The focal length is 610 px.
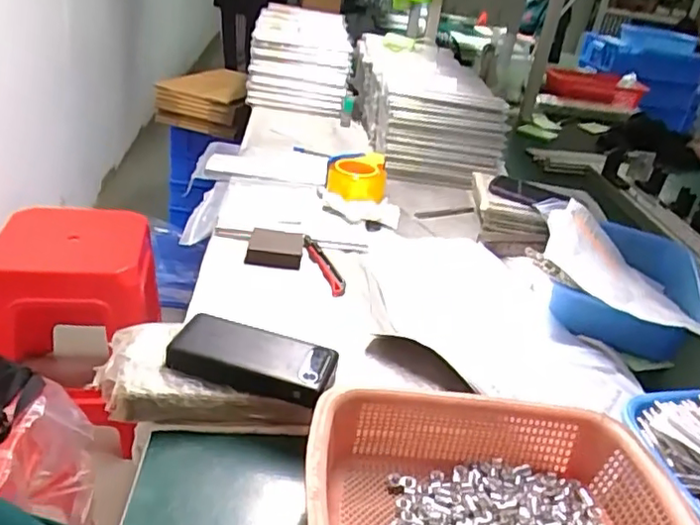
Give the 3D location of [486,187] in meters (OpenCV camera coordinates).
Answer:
(0.248, -0.136, 1.105)

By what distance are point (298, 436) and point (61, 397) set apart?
0.548 m

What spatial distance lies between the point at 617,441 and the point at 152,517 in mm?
400

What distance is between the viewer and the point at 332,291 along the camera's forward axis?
0.817m

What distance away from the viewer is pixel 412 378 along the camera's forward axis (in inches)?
24.55

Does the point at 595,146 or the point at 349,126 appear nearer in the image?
the point at 349,126

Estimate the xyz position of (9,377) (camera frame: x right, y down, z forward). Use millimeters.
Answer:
(-504, 171, 901)

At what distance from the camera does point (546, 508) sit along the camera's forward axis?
52.7 cm

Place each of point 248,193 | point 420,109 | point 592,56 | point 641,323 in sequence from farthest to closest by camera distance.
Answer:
point 592,56 > point 420,109 > point 248,193 > point 641,323

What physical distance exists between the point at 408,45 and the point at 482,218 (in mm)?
678

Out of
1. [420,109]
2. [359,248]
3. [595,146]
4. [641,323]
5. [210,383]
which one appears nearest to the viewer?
[210,383]

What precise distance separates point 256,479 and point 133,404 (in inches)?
5.08

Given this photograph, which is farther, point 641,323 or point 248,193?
point 248,193

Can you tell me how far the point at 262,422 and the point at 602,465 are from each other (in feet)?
1.031

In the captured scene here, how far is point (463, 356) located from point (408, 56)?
2.742 ft

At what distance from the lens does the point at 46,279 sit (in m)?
1.188

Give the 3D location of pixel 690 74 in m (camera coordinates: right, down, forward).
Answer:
(1.338, -0.738, 2.389)

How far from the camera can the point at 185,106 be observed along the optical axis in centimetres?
180.4

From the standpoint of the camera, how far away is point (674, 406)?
1.930 feet

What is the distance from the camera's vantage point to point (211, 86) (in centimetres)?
177.3

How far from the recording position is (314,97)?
1.521m

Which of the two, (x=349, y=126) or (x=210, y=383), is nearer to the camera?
(x=210, y=383)

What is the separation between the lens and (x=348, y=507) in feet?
1.671
